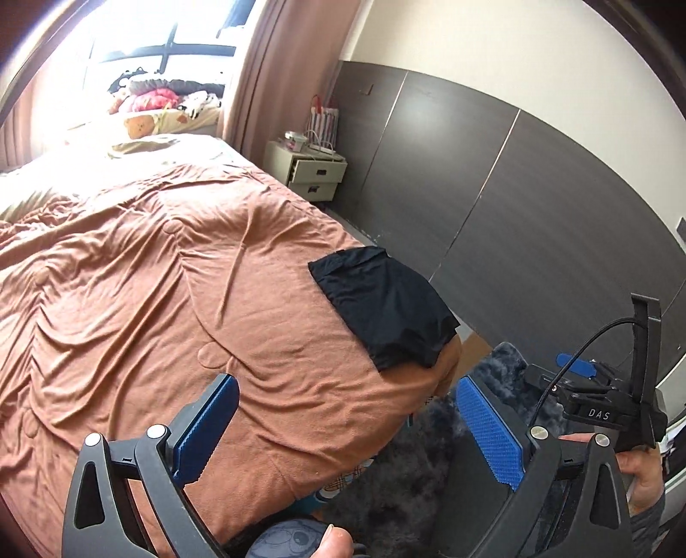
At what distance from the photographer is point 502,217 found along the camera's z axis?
3.473 ft

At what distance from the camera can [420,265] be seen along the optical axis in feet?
4.867

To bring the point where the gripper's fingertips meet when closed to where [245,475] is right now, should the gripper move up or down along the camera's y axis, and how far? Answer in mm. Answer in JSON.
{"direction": "down", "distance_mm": 181}

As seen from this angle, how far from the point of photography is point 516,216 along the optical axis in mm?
1002

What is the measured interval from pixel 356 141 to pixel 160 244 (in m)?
1.423

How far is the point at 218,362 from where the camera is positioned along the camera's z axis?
35.3 centimetres

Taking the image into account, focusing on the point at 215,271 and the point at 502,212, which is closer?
the point at 215,271

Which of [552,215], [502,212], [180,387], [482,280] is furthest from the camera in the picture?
[482,280]

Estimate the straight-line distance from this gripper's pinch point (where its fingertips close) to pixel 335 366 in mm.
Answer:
298

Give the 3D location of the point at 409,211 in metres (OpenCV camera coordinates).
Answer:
(0.375, -0.476, 1.419)

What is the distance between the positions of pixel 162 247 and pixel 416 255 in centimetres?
130.0

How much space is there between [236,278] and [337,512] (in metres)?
0.704

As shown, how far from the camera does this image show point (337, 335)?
1.535 ft

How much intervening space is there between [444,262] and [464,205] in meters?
0.334

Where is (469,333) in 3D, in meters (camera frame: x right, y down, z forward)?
(0.690, 0.207, 1.329)

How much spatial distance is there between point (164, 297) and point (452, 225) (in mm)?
1296

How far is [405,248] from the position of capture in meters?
1.520

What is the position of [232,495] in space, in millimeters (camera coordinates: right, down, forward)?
(-130, 232, 222)

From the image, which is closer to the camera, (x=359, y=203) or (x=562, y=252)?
(x=562, y=252)

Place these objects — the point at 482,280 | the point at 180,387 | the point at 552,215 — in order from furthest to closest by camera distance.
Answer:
the point at 482,280, the point at 552,215, the point at 180,387

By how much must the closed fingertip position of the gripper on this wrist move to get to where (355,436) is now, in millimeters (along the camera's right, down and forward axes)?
(16, 164, 204)

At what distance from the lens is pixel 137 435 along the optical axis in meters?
0.226

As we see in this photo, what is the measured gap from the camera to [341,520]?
0.564 meters

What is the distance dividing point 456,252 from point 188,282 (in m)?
1.249

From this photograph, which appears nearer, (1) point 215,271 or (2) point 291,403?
(2) point 291,403

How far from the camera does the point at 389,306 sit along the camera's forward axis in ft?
1.669

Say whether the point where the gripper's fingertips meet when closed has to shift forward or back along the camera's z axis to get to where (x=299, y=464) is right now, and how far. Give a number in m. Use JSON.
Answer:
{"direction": "forward", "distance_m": 0.151}
